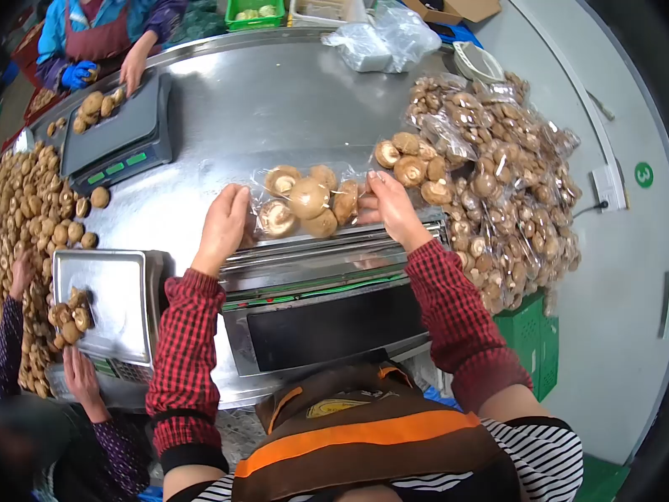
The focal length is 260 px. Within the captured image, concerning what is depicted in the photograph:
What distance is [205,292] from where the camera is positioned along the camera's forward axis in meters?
0.314

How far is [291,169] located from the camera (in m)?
0.386

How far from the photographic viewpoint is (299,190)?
37.1cm

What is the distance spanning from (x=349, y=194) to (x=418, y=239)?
126 mm

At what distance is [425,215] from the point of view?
514 mm

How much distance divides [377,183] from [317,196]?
10.4 centimetres

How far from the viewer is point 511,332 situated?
2.768 feet

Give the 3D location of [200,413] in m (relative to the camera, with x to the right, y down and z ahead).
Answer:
(-0.183, 0.224, 0.262)

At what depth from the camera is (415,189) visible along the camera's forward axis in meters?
0.527

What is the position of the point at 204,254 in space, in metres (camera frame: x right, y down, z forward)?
(-0.181, 0.006, 0.325)

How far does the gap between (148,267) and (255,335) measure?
28.6 centimetres

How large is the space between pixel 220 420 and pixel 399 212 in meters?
1.539

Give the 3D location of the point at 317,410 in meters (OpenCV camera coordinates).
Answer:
(-0.023, 0.217, 0.300)

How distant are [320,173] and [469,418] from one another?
0.387 metres

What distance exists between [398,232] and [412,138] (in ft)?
0.658

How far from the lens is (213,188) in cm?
42.4

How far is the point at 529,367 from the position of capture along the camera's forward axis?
82.0 centimetres

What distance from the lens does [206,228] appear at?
34.0 cm
